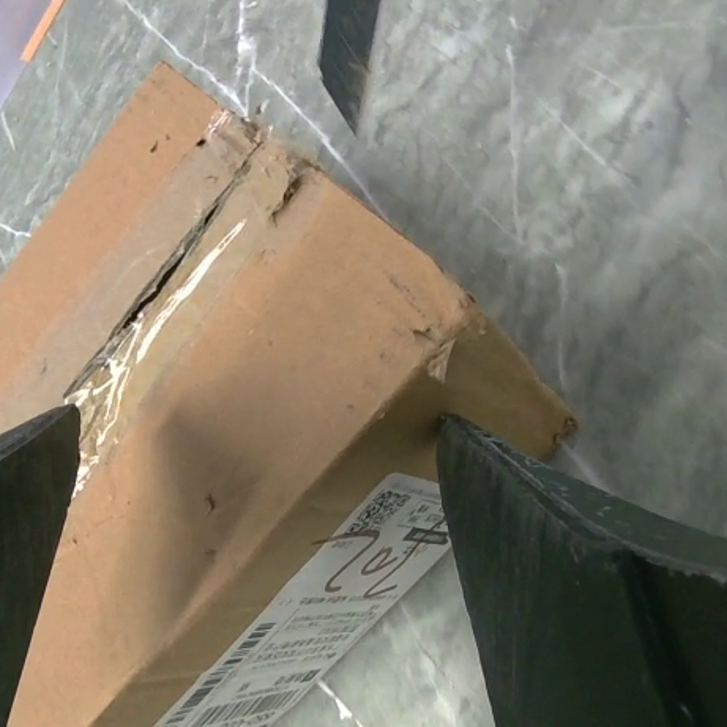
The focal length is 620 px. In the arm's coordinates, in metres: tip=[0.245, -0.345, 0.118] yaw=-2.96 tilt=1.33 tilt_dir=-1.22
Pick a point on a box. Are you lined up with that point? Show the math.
Box: at (260, 352)
Going straight down, the gripper lands at: (257, 425)
Error right in the image: about 0.006 m
Error up in the image: about 0.015 m
Image right, in the arm's axes = (cos(yaw), sin(yaw)) = (cos(-2.96), sin(-2.96)) = (-0.984, -0.181)
Image up, in the arm's axes = (-sin(yaw), cos(yaw)) = (0.181, -0.984)
Move = error right * image right + error up * image up = 0.006 * (-0.984, -0.181) + 0.015 * (0.181, -0.984) = (-0.003, -0.016) m
Target = tip + move = (0.245, -0.345) + (-0.003, -0.016) = (0.242, -0.361) m
Distance to move = sqrt((-0.003)^2 + (-0.016)^2) = 0.016 m
Lined up (within 0.02 m)? 0.016 < 0.02, so yes
